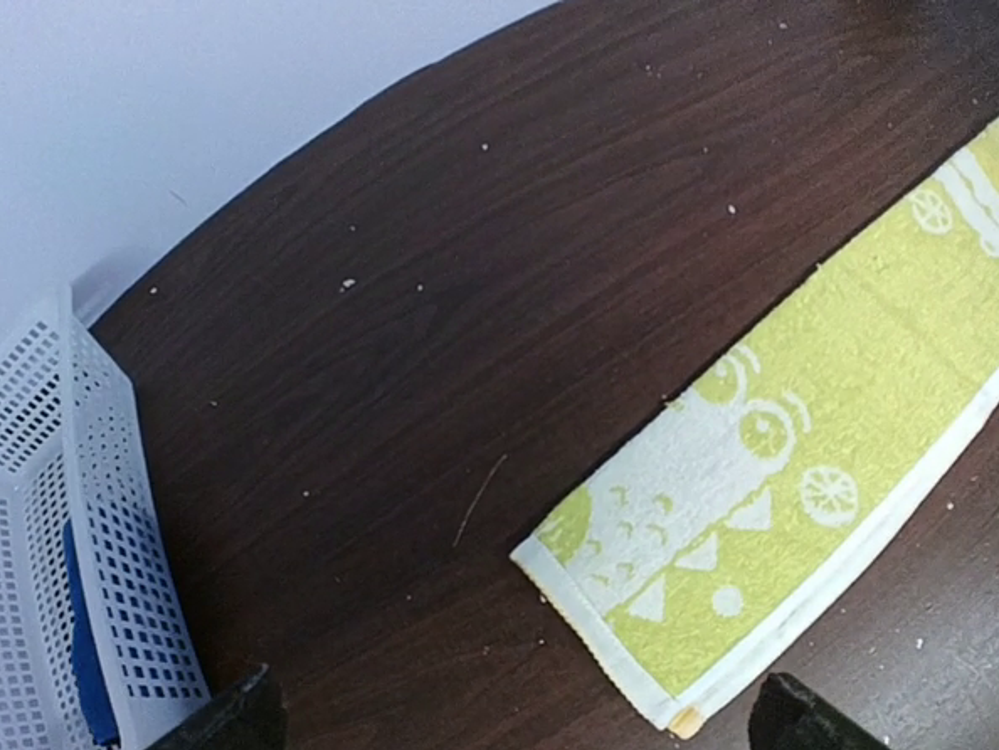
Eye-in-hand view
In image coordinates, must the towel at 697,554 move up or down to reach the cloth at 96,707?
=> down
Pretend the robot grabs the towel at 697,554 and brings it to the cloth at 96,707. Does the gripper carry it left or right in the frame?
=> left
